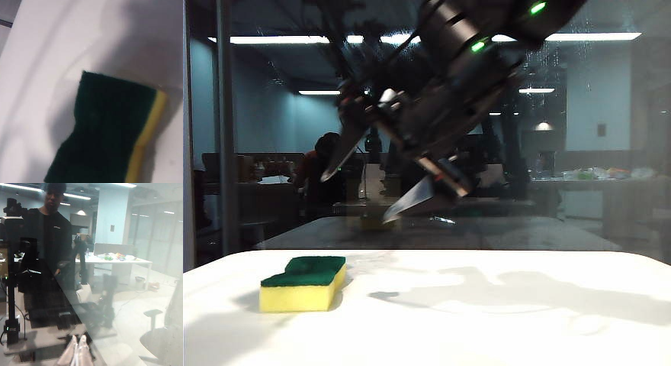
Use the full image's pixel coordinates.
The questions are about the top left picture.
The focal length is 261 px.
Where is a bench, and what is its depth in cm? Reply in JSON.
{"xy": [3, 164], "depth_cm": 31.6}
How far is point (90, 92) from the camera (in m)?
0.22
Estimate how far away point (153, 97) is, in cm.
18.6
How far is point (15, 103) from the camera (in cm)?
32.1
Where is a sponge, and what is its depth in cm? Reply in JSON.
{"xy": [104, 144], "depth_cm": 20.1}
